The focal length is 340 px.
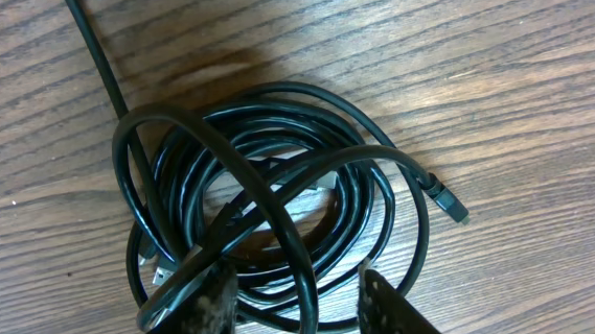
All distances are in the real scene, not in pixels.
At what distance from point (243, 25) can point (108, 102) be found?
0.062 m

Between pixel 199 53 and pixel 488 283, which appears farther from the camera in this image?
pixel 488 283

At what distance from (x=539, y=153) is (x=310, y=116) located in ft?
0.408

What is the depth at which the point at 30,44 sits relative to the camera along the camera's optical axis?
12.3cm

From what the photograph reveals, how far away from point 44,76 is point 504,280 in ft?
0.858

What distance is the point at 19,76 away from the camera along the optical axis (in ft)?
0.418

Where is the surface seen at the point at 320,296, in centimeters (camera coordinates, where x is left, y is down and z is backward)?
(-1.3, 7.1, -18.6)

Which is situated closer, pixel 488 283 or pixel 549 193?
pixel 549 193

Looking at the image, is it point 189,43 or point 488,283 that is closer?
point 189,43

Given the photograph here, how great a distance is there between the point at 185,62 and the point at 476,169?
146 mm

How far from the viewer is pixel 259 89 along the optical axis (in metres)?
0.137

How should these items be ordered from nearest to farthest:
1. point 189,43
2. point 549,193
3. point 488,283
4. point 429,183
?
point 189,43
point 429,183
point 549,193
point 488,283

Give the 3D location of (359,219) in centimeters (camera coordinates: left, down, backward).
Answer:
(-2.9, 2.5, -16.0)

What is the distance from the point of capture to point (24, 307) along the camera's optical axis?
17.4 centimetres

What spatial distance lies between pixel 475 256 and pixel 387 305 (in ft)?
0.508

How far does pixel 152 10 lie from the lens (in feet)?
0.403

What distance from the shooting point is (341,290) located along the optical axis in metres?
0.196

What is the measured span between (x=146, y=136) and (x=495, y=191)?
0.569ft

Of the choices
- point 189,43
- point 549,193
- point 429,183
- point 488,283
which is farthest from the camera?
point 488,283

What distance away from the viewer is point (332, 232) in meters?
0.166

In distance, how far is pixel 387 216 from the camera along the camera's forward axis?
166 mm

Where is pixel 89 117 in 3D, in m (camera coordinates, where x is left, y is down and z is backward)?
(0.083, -0.020, -0.137)

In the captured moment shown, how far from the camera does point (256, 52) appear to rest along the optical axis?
133 mm
